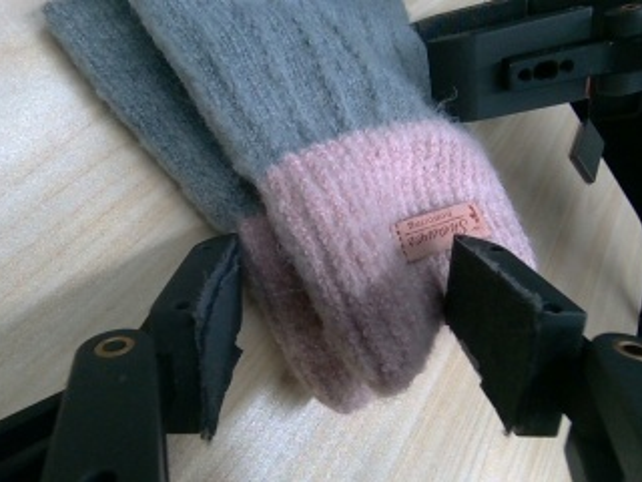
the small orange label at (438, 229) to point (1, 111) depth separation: 1 in.
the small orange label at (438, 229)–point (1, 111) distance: 4 in.
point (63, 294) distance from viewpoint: 3 in.
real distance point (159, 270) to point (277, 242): 1 in.
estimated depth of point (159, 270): 4 in.
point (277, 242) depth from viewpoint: 4 in.
